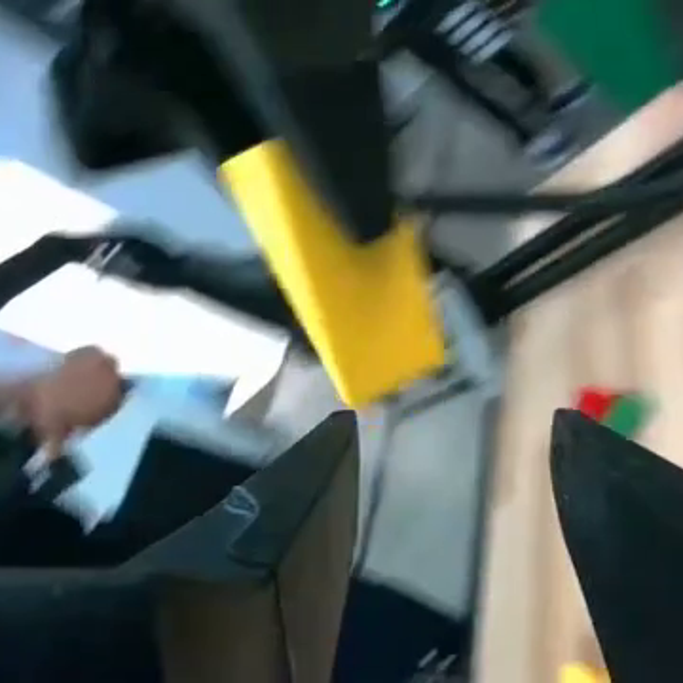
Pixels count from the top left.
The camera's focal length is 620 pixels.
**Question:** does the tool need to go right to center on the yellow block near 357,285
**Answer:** no

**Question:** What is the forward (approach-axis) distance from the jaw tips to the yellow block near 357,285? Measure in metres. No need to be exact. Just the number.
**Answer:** 0.04

